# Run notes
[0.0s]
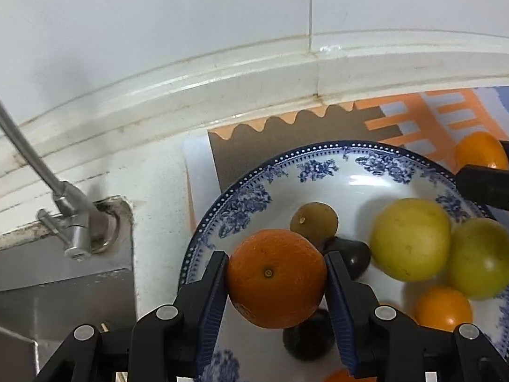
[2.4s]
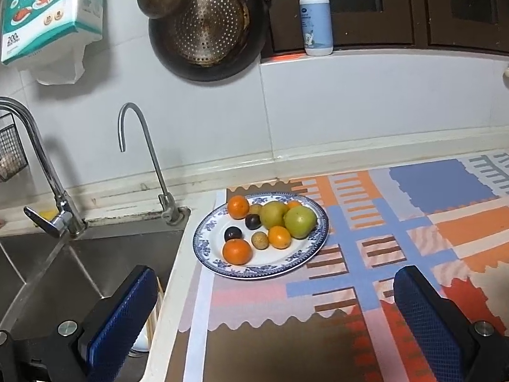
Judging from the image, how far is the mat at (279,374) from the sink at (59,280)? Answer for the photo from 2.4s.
They're about 465 mm apart.
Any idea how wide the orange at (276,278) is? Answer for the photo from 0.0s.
Roughly 36 mm.
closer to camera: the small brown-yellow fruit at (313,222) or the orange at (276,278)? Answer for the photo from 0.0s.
The orange, by the look of it.
